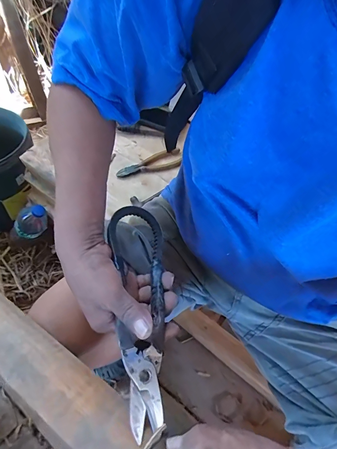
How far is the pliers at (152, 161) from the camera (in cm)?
69.2
